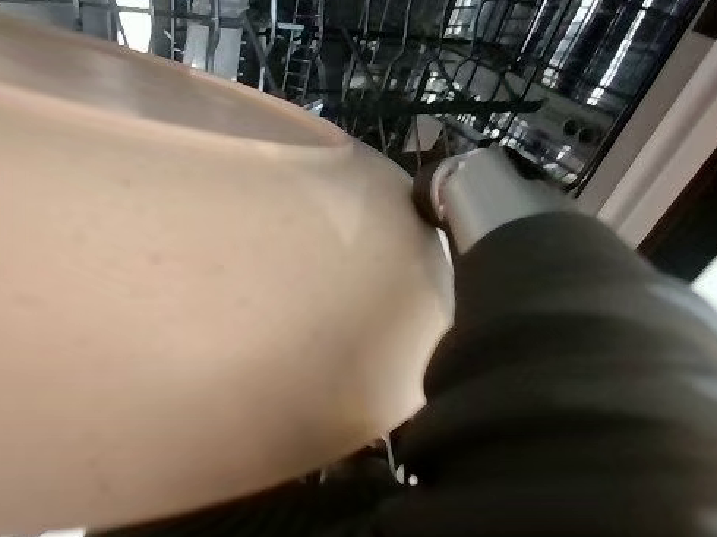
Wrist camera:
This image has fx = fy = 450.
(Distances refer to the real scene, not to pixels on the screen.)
Distance from the spot at pixel column 59, row 445 to the spot at pixel column 130, row 414?
9mm
How far away from the viewer does the spot at pixel column 59, row 445 sit?
56mm
Find the depth of the spot at pixel column 130, row 414.
60mm
What distance is the spot at pixel column 27, row 401 from the camera at?
54mm
How far away does the spot at pixel column 16, row 425 sit from the point where this was shot?
54mm
